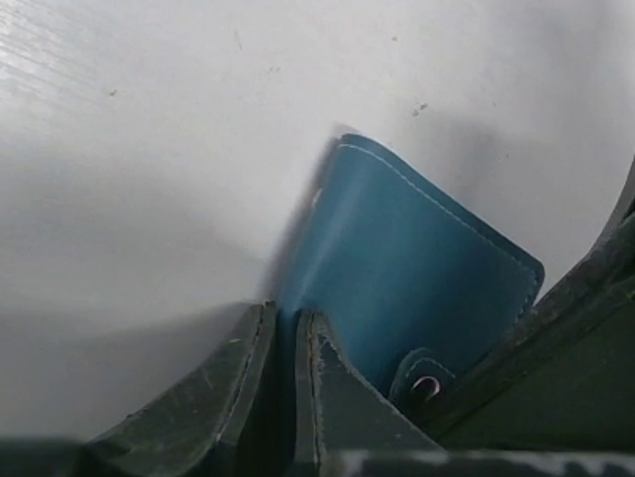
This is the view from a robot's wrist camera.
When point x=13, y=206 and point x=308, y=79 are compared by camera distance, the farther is point x=308, y=79.
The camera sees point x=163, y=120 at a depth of 13.5 cm.
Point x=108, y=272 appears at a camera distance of 13.3 cm.
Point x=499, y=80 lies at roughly 19.0 cm from the camera.
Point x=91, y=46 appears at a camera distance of 12.5 cm.
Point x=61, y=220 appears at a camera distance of 12.7 cm.
